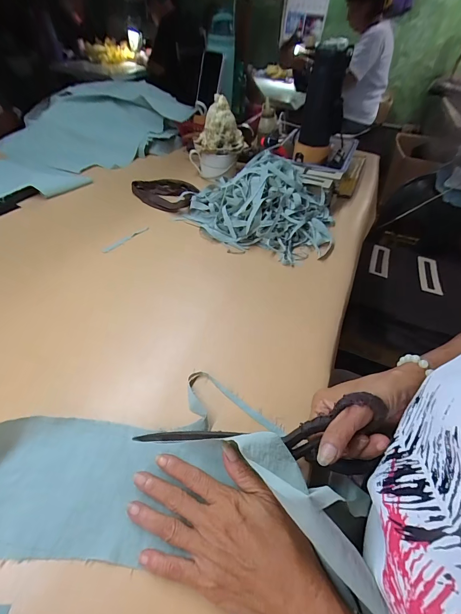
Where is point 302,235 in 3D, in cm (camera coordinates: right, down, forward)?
(12.8, -12.8, 52.7)

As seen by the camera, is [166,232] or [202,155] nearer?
[166,232]

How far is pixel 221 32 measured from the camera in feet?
2.118

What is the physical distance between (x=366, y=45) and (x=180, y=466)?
6.149 feet

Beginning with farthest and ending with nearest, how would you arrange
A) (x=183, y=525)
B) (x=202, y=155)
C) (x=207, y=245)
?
(x=202, y=155), (x=207, y=245), (x=183, y=525)

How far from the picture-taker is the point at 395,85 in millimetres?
2133

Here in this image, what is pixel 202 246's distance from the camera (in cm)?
52.5

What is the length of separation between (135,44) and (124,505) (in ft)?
8.646

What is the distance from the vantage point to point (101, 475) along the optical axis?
267 millimetres

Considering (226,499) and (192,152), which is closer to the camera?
(226,499)

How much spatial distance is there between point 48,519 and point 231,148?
679 mm

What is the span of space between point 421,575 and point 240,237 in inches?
17.89

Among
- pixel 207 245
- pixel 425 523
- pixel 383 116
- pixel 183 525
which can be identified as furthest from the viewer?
pixel 383 116

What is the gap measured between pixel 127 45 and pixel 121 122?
1.864m

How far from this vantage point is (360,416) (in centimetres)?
24.8

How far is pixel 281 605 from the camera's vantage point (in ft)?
0.629

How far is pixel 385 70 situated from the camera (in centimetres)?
172.4

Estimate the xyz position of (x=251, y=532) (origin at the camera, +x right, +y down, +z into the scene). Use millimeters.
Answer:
(15, 167, 219)

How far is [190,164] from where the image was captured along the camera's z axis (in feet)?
2.361

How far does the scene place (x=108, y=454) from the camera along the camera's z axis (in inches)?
10.90

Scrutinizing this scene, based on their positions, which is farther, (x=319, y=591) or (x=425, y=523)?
(x=319, y=591)

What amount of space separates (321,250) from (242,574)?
442 mm

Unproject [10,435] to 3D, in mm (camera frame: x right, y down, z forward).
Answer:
(-209, 123, 281)
